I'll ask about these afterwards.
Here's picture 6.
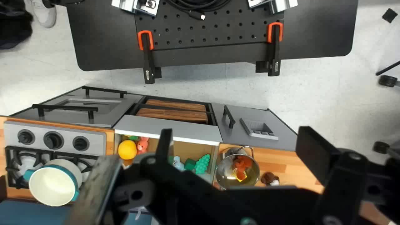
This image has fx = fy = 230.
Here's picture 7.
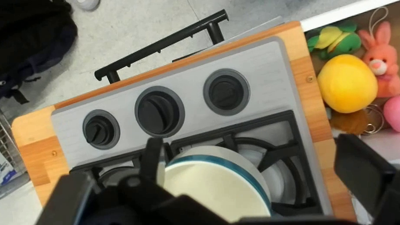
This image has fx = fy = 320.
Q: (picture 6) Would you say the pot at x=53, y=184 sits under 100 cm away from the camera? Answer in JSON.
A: {"answer": true}
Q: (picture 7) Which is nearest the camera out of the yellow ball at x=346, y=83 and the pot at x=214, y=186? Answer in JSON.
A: {"answer": "pot"}
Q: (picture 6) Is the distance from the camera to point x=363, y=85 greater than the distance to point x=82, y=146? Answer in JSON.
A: {"answer": true}
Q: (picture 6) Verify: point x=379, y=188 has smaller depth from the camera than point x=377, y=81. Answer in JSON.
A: {"answer": true}
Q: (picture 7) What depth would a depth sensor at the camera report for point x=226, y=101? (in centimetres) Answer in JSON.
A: {"answer_cm": 32.8}
